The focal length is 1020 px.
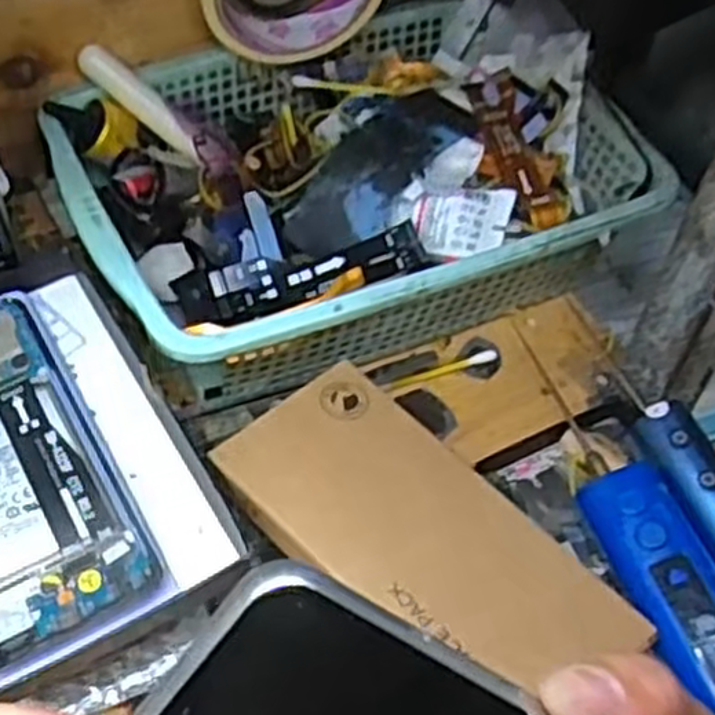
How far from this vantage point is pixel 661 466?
0.446 m

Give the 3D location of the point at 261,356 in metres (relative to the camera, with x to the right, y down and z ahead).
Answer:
(-0.043, 0.000, 0.452)

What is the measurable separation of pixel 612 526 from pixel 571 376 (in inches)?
4.40

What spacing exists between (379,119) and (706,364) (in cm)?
19.4

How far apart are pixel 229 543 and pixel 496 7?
0.352 m

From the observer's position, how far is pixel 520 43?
55.7cm

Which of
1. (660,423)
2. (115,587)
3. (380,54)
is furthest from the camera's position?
(380,54)

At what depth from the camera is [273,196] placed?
1.684 feet

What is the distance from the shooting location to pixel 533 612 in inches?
15.37

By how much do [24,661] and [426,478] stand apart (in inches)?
6.83

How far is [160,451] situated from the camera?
1.314 ft

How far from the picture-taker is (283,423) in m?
0.427

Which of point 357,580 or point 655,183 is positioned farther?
point 655,183

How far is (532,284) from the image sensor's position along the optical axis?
0.523m

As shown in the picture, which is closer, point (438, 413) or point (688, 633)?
point (688, 633)

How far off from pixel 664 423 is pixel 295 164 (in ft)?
0.711

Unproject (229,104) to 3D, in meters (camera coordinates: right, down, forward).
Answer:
(-0.070, -0.135, 0.552)

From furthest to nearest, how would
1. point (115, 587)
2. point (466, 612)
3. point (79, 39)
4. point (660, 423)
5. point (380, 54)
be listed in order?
point (380, 54), point (79, 39), point (660, 423), point (466, 612), point (115, 587)

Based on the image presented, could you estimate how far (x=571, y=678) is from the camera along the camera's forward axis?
0.721ft

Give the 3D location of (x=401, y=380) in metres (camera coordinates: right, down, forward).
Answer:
(0.021, 0.012, 0.509)

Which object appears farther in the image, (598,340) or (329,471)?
(598,340)

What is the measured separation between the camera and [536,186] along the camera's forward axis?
0.525 m

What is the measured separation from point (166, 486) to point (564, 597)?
0.160 metres
